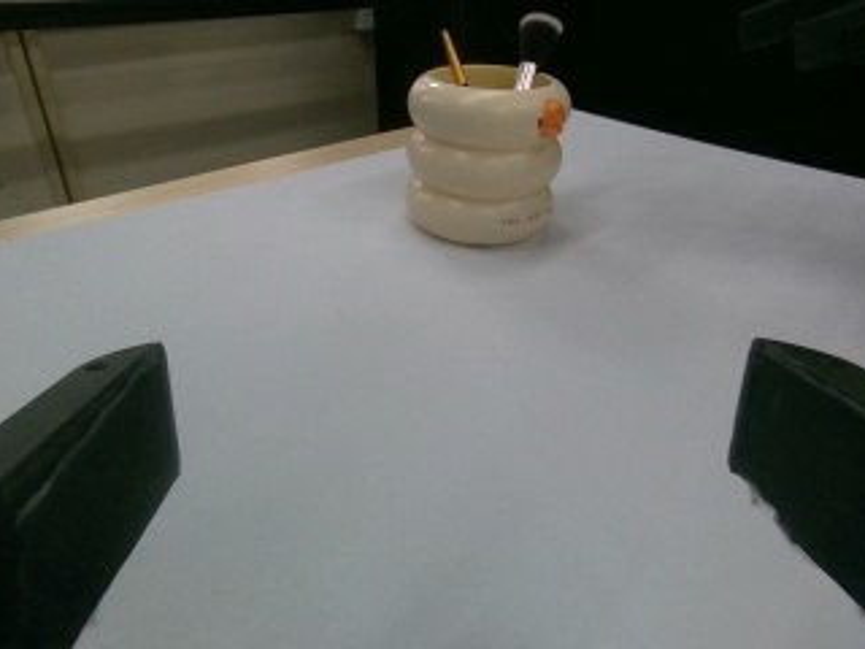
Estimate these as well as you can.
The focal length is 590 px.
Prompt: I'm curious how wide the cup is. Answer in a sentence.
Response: The true width of the cup is 9.8 centimeters.

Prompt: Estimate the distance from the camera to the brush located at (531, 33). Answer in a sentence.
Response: Along the camera's viewing axis, the brush located at (531, 33) is 37.8 centimeters out.

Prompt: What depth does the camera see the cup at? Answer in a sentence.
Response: Seen from the camera, the cup lies at a depth of 35.3 centimeters.

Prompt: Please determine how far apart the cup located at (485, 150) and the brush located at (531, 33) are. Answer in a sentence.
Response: The cup located at (485, 150) and the brush located at (531, 33) are 9.3 centimeters apart.

